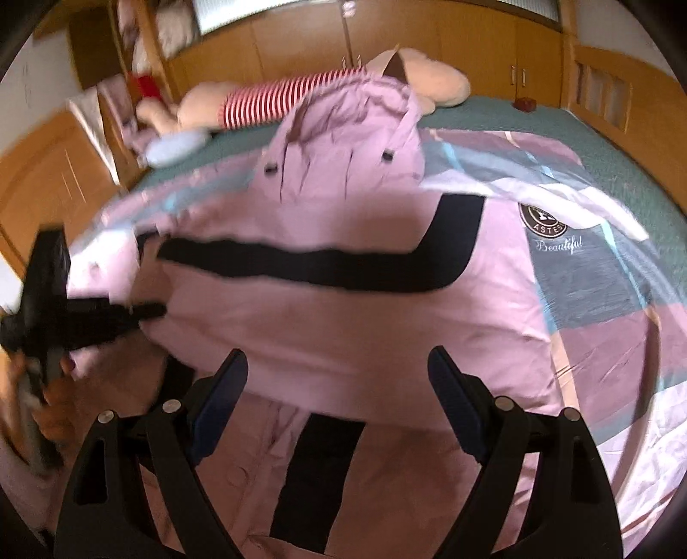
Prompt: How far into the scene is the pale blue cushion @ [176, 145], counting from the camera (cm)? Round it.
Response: 71 cm.

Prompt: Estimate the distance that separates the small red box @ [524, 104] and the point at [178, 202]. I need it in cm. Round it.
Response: ~128 cm

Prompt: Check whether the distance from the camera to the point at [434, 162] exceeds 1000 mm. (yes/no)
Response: no

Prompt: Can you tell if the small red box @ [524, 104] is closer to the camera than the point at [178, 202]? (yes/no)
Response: no

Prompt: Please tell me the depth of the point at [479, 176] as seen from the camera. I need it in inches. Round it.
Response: The camera is 14 in from the point at [479, 176].

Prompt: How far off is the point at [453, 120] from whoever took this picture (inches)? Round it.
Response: 23 in from the camera.

